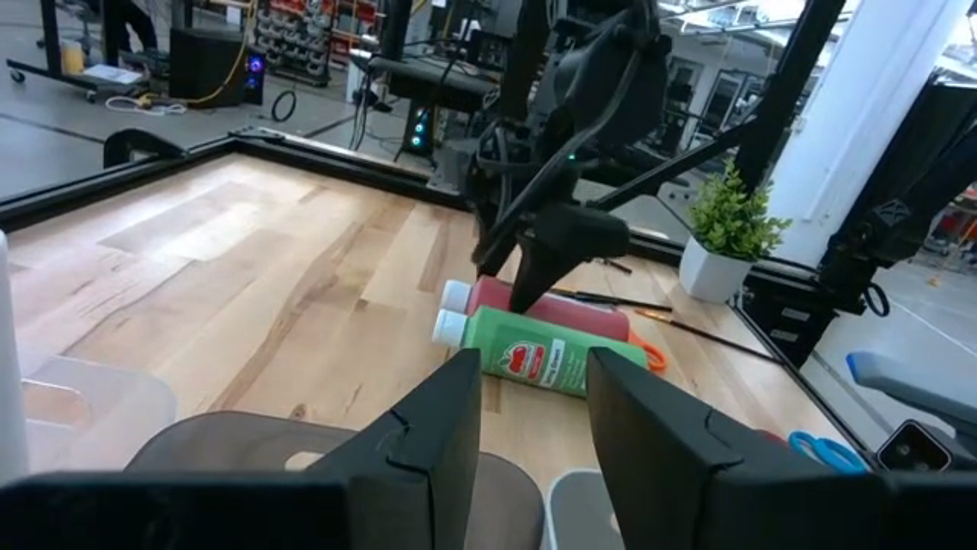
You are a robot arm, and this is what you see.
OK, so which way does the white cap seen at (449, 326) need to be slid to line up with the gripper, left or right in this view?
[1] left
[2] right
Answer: [2]
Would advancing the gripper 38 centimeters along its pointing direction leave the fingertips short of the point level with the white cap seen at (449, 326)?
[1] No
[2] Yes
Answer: [1]
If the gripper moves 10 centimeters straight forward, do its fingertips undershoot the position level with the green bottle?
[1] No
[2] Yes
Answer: [2]
